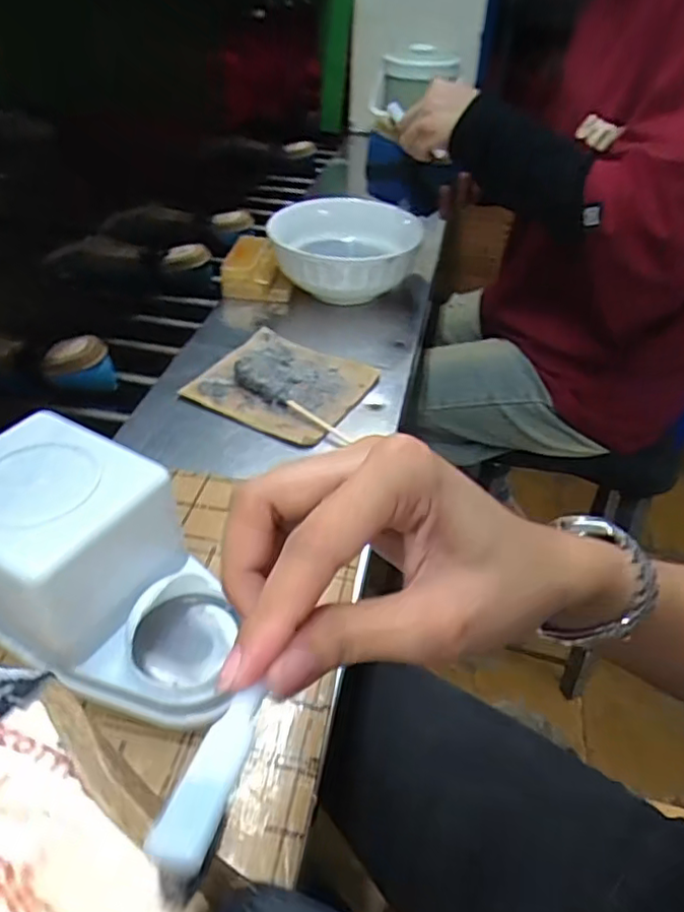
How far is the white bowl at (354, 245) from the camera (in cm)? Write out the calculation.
Edges: (265, 232), (424, 232)
Real size ≈ 18.7 cm
Apparent size = 424 - 265 = 159 px
Focal length ≈ 630 px
Distance = focal length × real size / apparent size = 630 × 18.7 / 159 = 74.1 cm
